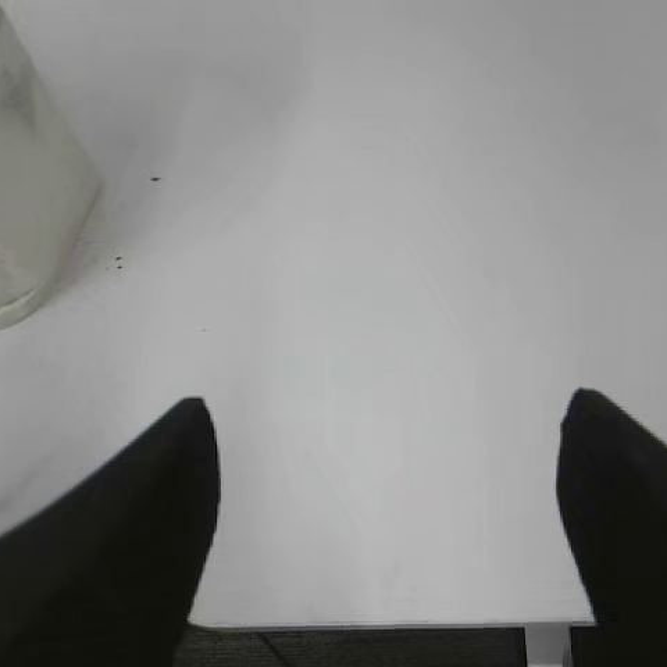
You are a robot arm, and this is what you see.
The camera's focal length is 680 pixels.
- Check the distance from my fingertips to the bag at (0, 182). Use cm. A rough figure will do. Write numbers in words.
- thirty-one centimetres
